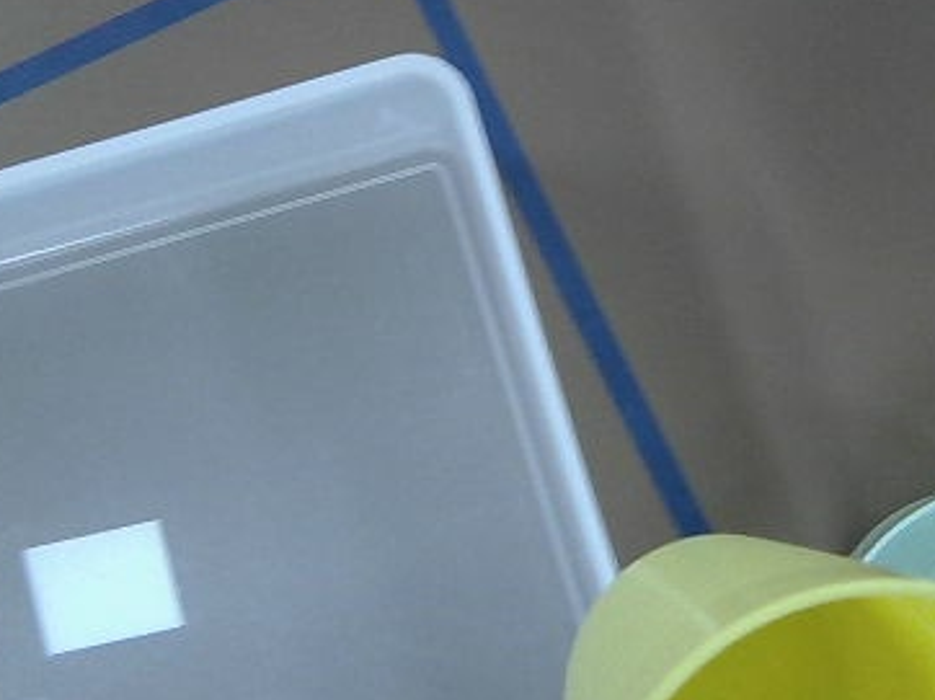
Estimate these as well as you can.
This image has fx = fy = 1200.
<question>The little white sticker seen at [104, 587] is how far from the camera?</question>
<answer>approximately 0.381 m</answer>
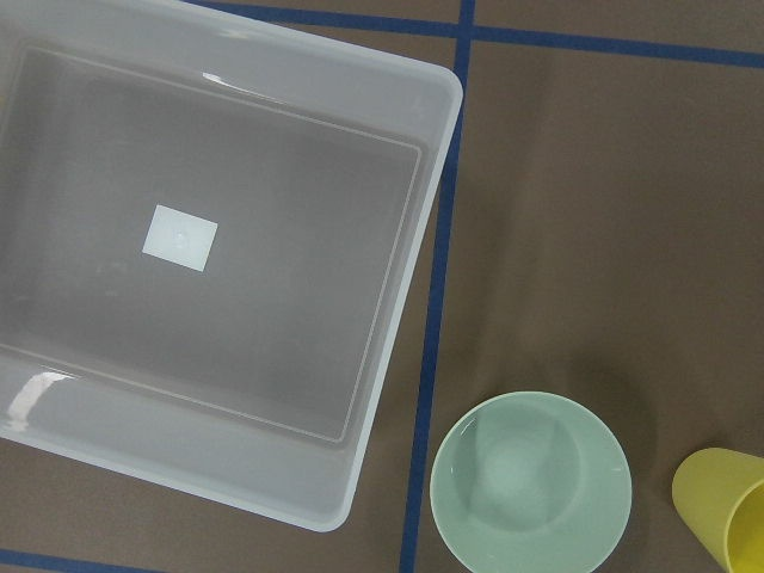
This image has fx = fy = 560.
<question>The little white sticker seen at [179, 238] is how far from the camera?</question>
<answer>approximately 0.384 m</answer>
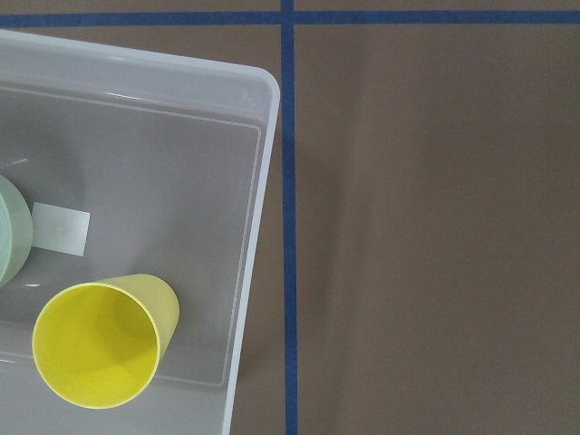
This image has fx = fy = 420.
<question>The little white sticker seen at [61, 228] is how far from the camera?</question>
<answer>approximately 0.330 m</answer>
